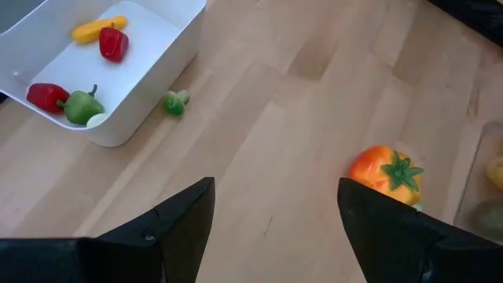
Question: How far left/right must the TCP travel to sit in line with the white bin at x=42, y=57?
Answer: 24.4 cm to the left

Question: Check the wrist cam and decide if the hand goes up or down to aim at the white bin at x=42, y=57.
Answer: up

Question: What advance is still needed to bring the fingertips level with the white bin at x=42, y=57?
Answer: 19.7 cm

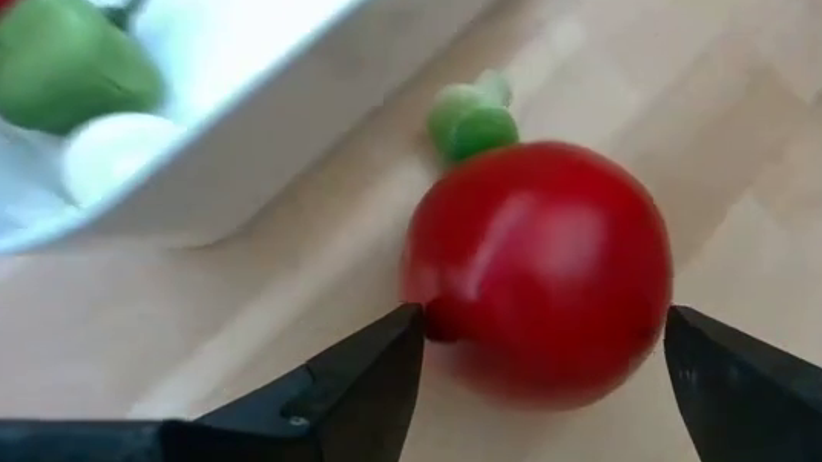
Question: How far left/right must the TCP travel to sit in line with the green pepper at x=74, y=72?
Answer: 10.6 cm to the left

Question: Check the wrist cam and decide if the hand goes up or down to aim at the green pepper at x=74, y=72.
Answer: up

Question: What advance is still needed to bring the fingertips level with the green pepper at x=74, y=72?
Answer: 2.4 cm

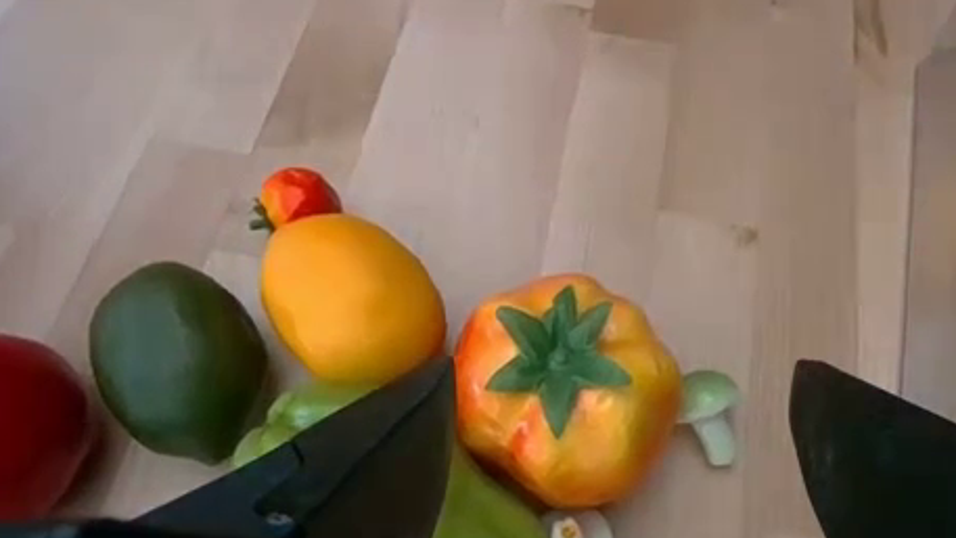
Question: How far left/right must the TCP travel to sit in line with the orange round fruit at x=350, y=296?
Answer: 8.5 cm to the left

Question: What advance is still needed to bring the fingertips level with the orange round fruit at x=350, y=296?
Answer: 11.7 cm

